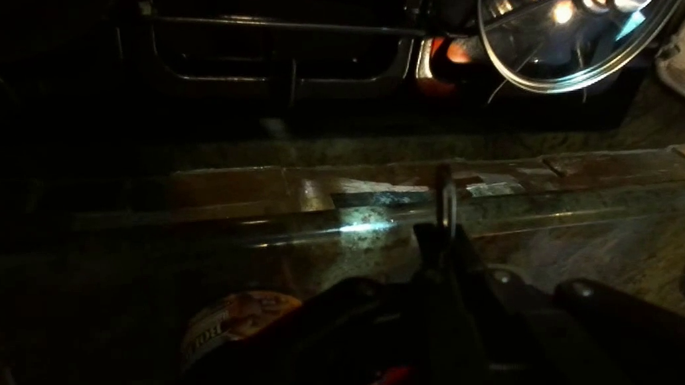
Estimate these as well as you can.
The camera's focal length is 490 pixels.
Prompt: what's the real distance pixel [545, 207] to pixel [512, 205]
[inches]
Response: 1.1

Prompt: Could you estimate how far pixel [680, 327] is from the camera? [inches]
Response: 4.1

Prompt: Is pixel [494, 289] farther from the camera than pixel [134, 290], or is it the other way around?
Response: pixel [134, 290]

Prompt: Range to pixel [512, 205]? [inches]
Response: 14.0

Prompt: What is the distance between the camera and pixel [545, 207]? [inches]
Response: 14.2

